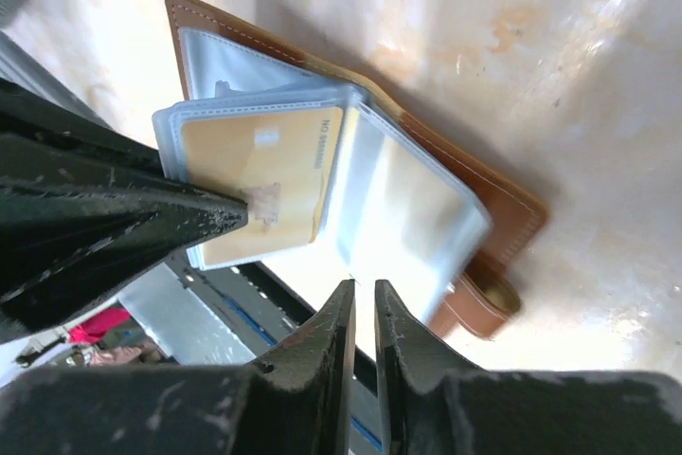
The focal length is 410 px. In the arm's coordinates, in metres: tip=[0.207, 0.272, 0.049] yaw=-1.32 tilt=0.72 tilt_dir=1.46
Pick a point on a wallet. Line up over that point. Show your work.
Wallet: pixel (480, 303)
Going straight down, the gripper lands at: (404, 254)
Offset right in the picture ≈ 0.035 m
Offset up in the picture ≈ -0.005 m
Picture right, in the arm's axes = (cos(yaw), sin(yaw)) = (cos(-1.32), sin(-1.32)) = (0.248, -0.969)
Picture up, in the arm's axes = (-sin(yaw), cos(yaw)) = (0.969, 0.248)
Move = offset right × picture right + offset up × picture up = 0.035 × (0.248, -0.969) + (-0.005) × (0.969, 0.248) = (0.004, -0.035) m
Goal = tip + move = (0.207, 0.272) + (0.004, -0.035) = (0.211, 0.237) m
Distance to move = √(0.004² + (-0.035)²) = 0.035 m
Lined up before the move (within 0.02 m)? 0.035 ≥ 0.02, so no
